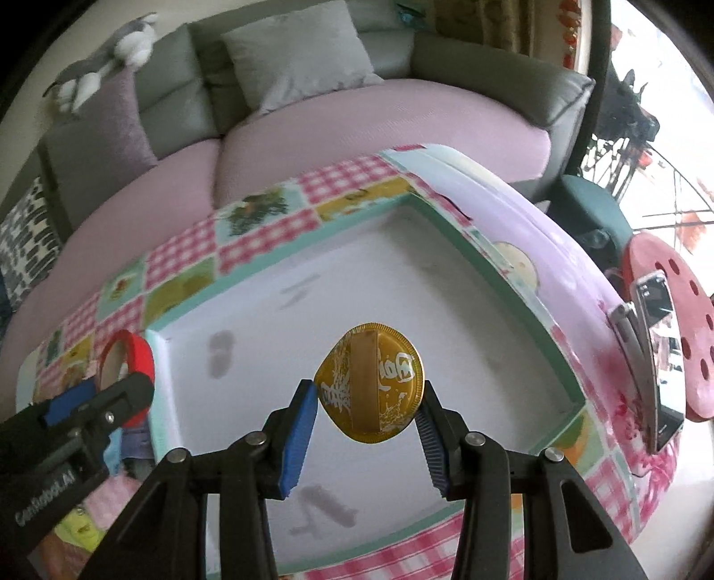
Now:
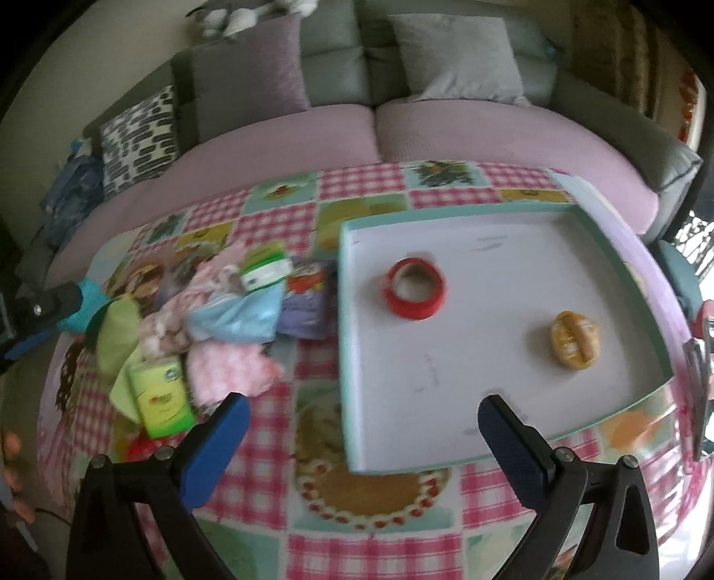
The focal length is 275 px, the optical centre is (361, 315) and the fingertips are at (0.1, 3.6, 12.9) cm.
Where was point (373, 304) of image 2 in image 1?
[189, 414]
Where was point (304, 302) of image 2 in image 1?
[136, 424]
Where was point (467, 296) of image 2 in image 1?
[268, 381]
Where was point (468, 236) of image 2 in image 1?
[275, 290]
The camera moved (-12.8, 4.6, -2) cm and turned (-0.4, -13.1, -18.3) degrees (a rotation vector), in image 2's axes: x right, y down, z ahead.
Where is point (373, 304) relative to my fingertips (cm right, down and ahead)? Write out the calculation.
Same point in image 1: (189, 414)
Lens distortion: too large to triangulate
Depth ≈ 23.8 cm
Right of the camera = (x - centre x) × depth / focal length = (373 - 361) × 23.8 / 275 = 1.0 cm
Down from the camera = (y - centre y) × depth / focal length = (304 - 315) × 23.8 / 275 = -1.0 cm
Offset = (right, down, depth) - fingertips = (1.0, -1.0, 23.8) - (0.1, 3.6, 12.9) = (0.9, -4.6, 10.9) cm
Would the fingertips close on that exact spot? no
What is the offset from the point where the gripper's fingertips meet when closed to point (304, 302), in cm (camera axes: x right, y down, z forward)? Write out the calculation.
Same point in image 1: (136, 424)
Lens distortion: too large to triangulate
Depth ≈ 23.4 cm
Right of the camera = (x - centre x) × depth / focal length = (304 - 361) × 23.4 / 275 = -4.9 cm
Down from the camera = (y - centre y) × depth / focal length = (302 - 315) × 23.4 / 275 = -1.1 cm
Offset = (right, down, depth) - fingertips = (-4.9, -1.1, 23.4) - (0.1, 3.6, 12.9) = (-5.0, -4.7, 10.5) cm
Would the fingertips close on that exact spot? no
